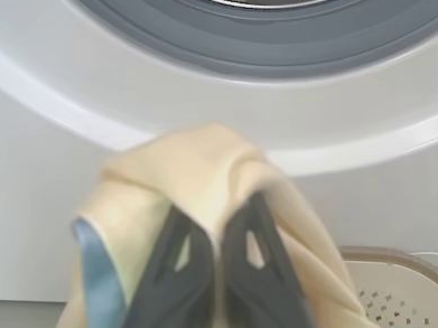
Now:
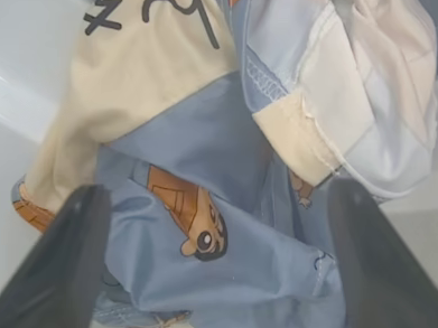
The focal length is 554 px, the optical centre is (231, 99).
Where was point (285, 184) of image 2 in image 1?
hidden
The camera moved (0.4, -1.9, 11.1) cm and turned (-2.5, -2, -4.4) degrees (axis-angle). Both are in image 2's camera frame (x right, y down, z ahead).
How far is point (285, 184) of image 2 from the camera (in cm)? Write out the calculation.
Same point in image 1: hidden, so can't triangulate
Depth ~ 23.3 cm
